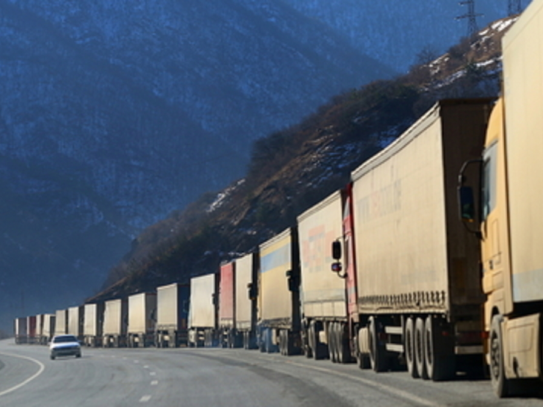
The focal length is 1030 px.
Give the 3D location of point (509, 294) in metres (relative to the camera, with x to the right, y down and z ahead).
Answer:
(2.71, 1.04, 11.73)

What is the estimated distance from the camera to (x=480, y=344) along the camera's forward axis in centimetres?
1566

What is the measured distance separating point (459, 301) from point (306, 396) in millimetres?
2884

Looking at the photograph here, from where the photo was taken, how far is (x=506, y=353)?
12.0 metres

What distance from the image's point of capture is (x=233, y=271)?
155 feet

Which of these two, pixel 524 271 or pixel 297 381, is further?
pixel 297 381

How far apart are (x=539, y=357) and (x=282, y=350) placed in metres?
25.8

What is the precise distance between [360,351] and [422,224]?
6302mm

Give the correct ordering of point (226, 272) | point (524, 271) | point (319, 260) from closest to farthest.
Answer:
point (524, 271) < point (319, 260) < point (226, 272)

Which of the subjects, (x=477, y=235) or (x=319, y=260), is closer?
(x=477, y=235)

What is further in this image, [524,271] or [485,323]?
[485,323]

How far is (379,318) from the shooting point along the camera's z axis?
822 inches

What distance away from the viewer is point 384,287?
19708 mm

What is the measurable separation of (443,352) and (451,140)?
3436 mm

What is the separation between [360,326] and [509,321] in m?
10.8

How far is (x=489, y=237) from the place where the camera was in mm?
13202

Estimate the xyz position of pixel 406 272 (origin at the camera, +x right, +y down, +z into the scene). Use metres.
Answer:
(2.33, 1.20, 17.86)

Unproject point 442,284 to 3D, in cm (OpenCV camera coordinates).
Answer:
(256, 123, 1551)

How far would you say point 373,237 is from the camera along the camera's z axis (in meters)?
20.6

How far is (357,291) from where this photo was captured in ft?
74.1

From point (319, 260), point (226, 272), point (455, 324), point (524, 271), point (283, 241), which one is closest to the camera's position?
point (524, 271)

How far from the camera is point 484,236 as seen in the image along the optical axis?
44.4ft

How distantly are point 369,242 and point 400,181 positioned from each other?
128 inches
